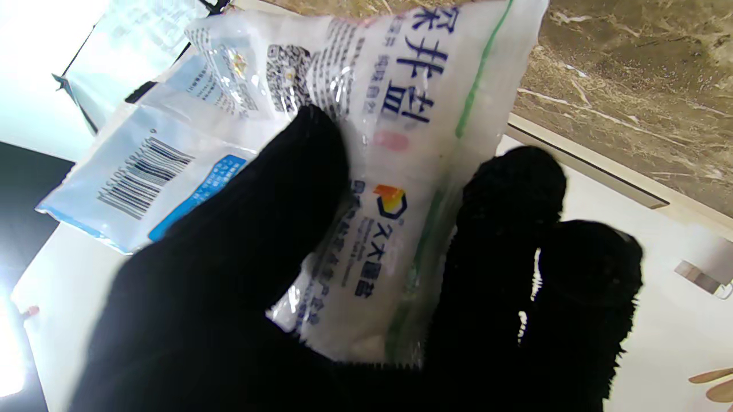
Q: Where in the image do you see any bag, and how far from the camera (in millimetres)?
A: column 400, row 172, 78 mm
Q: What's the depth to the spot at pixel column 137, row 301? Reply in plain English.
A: Somewhere near 55 mm.
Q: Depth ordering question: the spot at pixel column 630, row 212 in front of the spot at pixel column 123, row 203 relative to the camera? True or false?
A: false
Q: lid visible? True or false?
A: false
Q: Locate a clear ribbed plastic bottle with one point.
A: I'd need a view that shows the clear ribbed plastic bottle, and this one doesn't.
